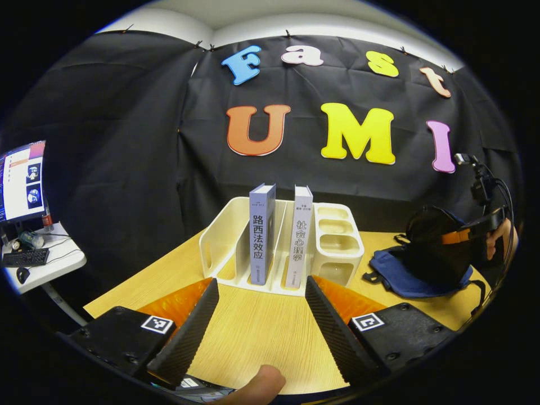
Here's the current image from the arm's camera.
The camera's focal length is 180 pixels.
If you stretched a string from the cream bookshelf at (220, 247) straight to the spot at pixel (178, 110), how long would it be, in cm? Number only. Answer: 81.3
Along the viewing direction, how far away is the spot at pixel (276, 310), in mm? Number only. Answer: 298
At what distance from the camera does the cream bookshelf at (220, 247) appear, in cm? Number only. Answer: 46.4
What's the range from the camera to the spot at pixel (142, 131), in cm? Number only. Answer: 59.5
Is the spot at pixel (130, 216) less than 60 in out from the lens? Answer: Yep.
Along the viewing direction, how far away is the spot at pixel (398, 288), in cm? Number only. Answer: 29.8
